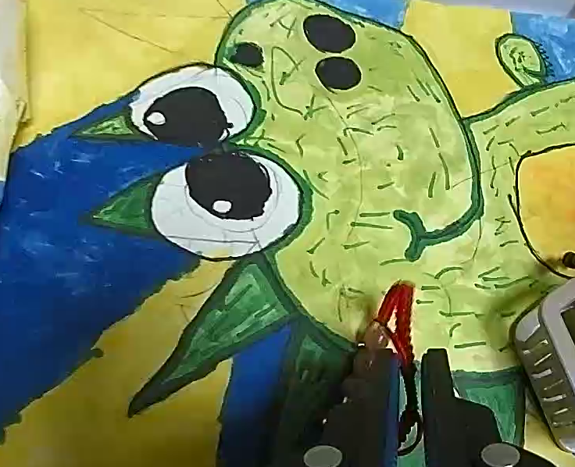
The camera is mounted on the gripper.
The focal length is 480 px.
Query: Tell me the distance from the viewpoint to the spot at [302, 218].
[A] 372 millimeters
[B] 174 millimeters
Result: [B] 174 millimeters
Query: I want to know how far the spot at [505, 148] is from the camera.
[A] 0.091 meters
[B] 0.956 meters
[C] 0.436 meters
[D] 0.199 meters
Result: [D] 0.199 meters
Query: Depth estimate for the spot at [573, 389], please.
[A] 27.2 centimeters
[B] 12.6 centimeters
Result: [B] 12.6 centimeters
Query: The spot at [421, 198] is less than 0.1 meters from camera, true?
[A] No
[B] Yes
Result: [A] No
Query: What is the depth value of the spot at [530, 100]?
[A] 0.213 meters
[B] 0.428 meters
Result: [A] 0.213 meters
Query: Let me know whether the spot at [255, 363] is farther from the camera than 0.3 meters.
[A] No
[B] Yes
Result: [A] No
